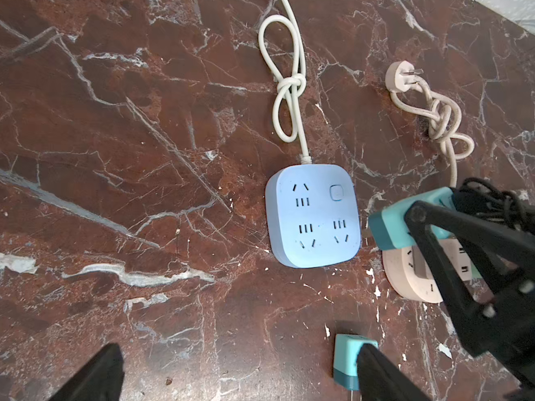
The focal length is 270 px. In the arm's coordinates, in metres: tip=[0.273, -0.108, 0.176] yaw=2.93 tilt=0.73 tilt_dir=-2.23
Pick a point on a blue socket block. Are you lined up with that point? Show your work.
Blue socket block: pixel (350, 343)
Where the gripper would land if lowered vertically: (171, 298)
Error right in the picture ~ 0.178 m
Error up in the picture ~ -0.049 m
Picture right, in the arm's axes = (cos(yaw), sin(yaw)) = (cos(2.93), sin(2.93)) = (-0.978, 0.210)
Picture up, in the arm's axes = (-sin(yaw), cos(yaw)) = (-0.210, -0.978)
Move = error right * picture right + error up * picture up = 0.178 * (-0.978, 0.210) + (-0.049) * (-0.210, -0.978) = (-0.164, 0.085) m
New position = tip + move = (0.273, -0.108) + (-0.164, 0.085) = (0.109, -0.023) m
Length of the move = sqrt((-0.164)**2 + 0.085**2) = 0.185 m
Lined up (within 0.02 m)? 0.185 >= 0.02, so no
